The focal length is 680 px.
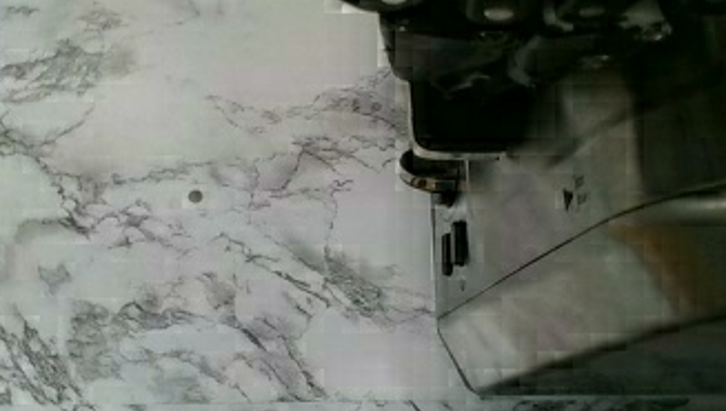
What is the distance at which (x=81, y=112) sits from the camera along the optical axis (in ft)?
0.982

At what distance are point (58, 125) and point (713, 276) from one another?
0.262m

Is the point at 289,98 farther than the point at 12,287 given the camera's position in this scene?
Yes

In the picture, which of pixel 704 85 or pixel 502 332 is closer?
pixel 704 85

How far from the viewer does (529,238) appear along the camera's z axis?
180mm

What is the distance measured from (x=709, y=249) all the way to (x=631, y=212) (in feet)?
0.053

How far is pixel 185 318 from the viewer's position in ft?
0.909

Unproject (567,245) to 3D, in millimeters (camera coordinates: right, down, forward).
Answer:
(47, 9, 160)

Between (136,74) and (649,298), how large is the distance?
0.243 meters

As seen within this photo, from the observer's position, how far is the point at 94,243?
0.282m

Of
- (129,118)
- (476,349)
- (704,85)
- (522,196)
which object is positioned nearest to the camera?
(704,85)

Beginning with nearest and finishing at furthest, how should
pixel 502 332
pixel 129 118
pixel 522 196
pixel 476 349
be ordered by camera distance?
pixel 522 196 → pixel 502 332 → pixel 476 349 → pixel 129 118

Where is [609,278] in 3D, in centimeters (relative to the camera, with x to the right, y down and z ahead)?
(5.4, 1.6, 15.2)

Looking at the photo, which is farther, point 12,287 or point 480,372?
point 12,287

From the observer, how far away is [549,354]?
0.191 meters

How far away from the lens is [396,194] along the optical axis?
308 mm

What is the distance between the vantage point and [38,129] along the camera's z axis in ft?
0.965

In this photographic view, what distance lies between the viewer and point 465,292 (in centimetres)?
23.1

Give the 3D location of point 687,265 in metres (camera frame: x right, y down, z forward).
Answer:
(0.064, 0.012, 0.137)

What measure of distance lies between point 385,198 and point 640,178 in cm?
17.2

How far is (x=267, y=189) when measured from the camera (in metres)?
0.300

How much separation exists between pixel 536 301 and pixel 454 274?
0.063m

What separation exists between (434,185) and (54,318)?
159mm
